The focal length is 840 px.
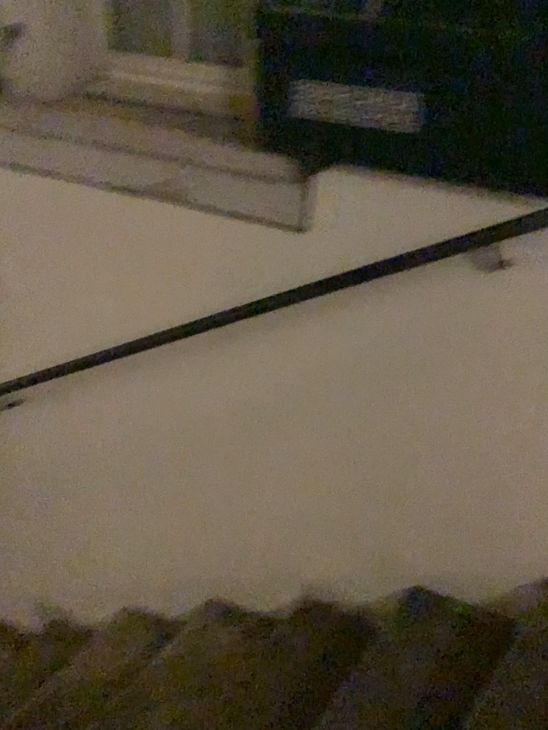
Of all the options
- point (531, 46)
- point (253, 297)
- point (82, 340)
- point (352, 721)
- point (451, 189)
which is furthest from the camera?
point (82, 340)

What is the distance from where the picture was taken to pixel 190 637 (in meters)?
2.39

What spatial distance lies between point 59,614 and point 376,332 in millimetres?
1607

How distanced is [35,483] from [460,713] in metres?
1.45

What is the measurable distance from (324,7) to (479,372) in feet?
2.56

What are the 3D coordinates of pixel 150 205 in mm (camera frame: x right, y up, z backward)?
(-292, 378, -1986)

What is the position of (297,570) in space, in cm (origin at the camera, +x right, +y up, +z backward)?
(6, -55, -225)

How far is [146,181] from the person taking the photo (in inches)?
76.2

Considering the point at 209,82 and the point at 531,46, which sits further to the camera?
the point at 209,82

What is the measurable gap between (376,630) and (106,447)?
90 centimetres

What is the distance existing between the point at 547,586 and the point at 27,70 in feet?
5.58

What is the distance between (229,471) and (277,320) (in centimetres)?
48

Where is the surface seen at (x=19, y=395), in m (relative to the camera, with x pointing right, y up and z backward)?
(-0.74, -0.09, -2.47)

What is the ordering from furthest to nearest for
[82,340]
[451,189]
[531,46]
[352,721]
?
[82,340] → [352,721] → [451,189] → [531,46]

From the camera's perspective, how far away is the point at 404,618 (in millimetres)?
2017

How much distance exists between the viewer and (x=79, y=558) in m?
2.66

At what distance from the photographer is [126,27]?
2.09m

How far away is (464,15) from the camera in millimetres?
1420

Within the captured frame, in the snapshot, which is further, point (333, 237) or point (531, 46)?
point (333, 237)

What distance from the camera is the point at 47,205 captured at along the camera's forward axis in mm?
2116

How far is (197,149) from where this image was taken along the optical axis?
1855mm

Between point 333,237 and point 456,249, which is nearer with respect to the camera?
point 456,249

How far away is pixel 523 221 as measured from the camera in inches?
62.3
